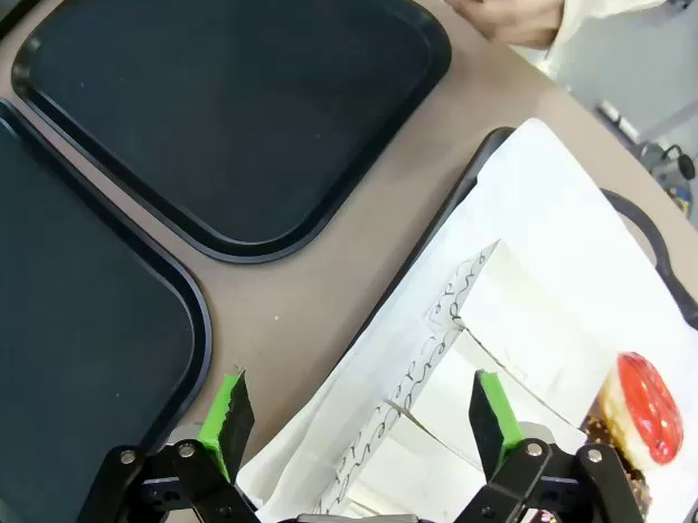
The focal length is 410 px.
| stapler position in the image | not in this picture |
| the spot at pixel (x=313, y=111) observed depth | 27.3 cm |
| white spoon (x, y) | not found |
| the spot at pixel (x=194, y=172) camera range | 25.5 cm |
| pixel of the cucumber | no cucumber visible |
